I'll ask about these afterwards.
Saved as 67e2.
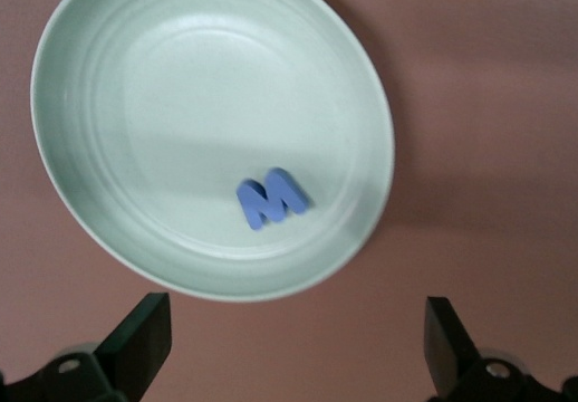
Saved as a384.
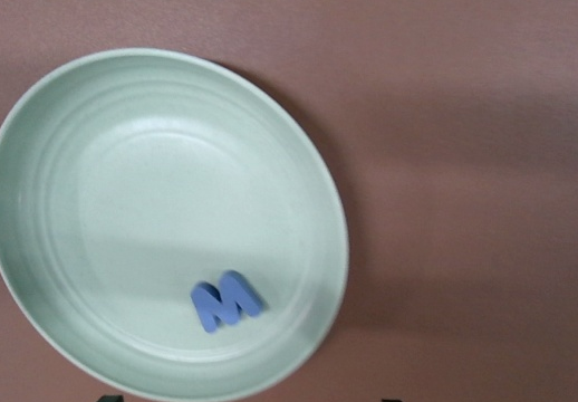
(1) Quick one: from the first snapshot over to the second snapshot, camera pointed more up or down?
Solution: up
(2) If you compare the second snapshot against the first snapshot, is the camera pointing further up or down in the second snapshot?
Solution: up
